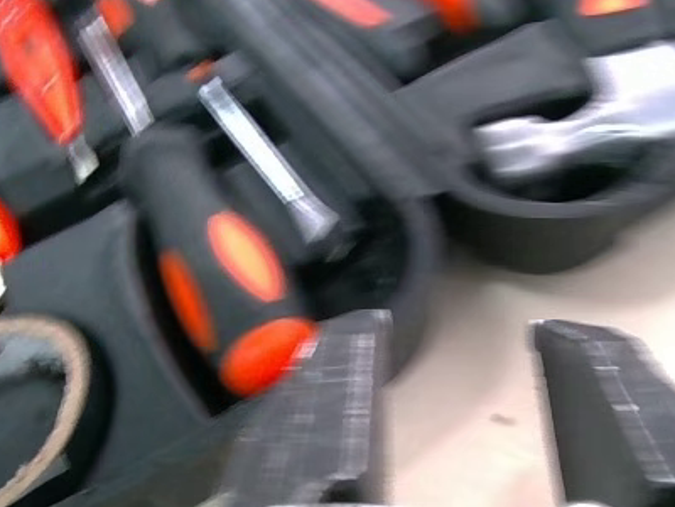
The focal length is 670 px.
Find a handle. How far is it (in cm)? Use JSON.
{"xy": [230, 289], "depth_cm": 14.3}
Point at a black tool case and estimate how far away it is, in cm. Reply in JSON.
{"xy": [377, 132], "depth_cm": 16.5}
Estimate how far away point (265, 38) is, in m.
0.188
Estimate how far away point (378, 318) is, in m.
0.094
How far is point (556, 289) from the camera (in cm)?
16.6
